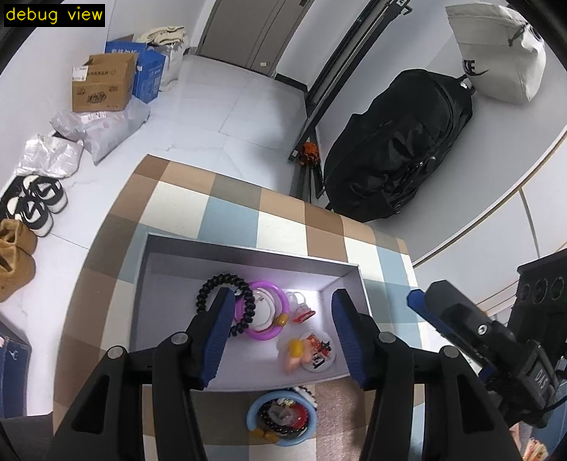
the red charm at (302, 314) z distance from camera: 20.7 centimeters.
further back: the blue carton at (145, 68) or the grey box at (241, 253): The blue carton.
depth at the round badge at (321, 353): 19.1 centimeters.
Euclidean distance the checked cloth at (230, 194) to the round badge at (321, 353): 20.4 centimeters.
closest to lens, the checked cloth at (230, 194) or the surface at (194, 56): The checked cloth at (230, 194).
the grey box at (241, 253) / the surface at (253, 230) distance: 9.3 centimeters.
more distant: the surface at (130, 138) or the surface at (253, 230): The surface at (130, 138).
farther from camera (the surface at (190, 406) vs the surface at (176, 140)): The surface at (176, 140).
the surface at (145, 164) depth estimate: 23.5 centimeters.
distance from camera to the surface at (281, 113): 149.0 centimeters.
